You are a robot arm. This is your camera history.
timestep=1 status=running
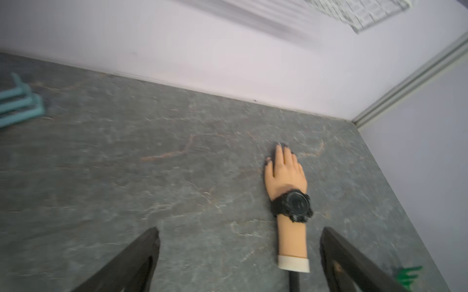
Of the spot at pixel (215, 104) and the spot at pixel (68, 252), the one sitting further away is the spot at pixel (215, 104).
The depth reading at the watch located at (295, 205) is 0.287 m.
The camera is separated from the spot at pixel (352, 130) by 0.605 m.
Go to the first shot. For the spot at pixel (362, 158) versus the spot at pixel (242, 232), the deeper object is the spot at pixel (362, 158).
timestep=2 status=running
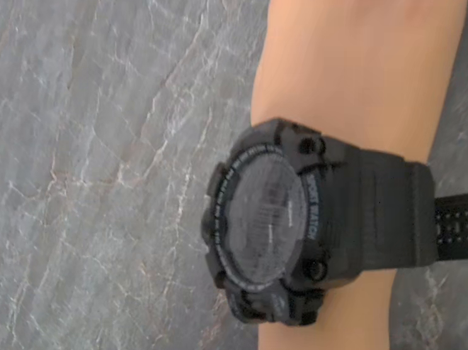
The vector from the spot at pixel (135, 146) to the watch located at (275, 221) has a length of 0.159 m.
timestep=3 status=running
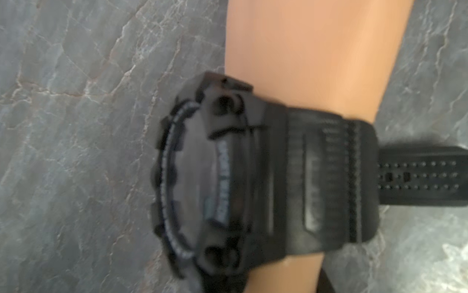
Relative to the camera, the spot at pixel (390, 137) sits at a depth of 0.102 m.
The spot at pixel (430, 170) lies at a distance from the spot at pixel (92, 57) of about 0.202 m.
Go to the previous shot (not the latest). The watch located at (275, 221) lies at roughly 0.116 m from the camera.
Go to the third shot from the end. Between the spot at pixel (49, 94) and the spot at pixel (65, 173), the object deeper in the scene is the spot at pixel (49, 94).
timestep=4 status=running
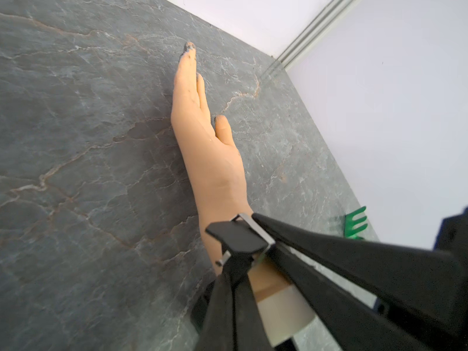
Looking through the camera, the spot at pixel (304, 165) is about 0.387 m away.
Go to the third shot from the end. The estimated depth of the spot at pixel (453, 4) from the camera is 0.132 m.
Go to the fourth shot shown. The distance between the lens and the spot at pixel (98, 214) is 0.126 m.
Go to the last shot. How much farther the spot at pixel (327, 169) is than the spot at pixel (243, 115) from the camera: 0.160 m.
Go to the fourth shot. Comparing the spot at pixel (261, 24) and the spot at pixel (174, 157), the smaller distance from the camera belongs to the spot at pixel (174, 157).
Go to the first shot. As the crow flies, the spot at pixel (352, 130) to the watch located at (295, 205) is 0.475 m.
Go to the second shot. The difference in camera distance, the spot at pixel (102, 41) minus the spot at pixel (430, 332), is 0.155 m.
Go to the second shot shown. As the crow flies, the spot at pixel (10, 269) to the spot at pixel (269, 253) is 0.272 m.
